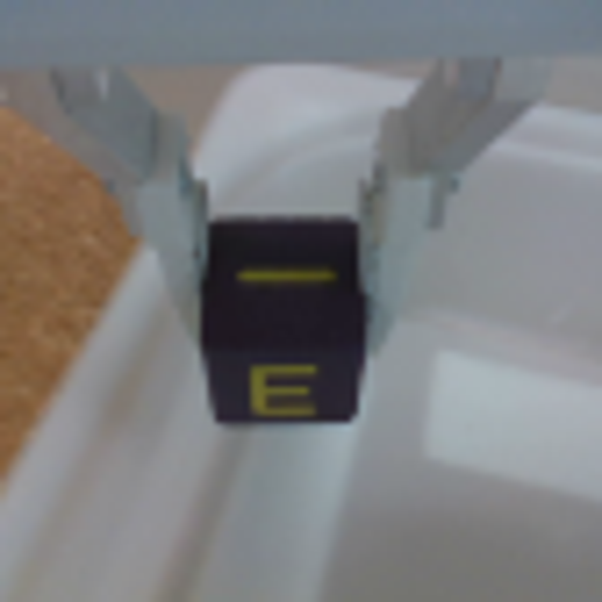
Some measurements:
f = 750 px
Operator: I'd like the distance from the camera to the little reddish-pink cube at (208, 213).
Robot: Not in this picture
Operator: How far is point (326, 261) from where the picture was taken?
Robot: 7.0 inches
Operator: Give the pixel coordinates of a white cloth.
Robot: Not visible
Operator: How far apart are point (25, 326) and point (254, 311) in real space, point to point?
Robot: 7.1 inches
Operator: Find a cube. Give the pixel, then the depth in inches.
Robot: (283, 333), 6.7 inches
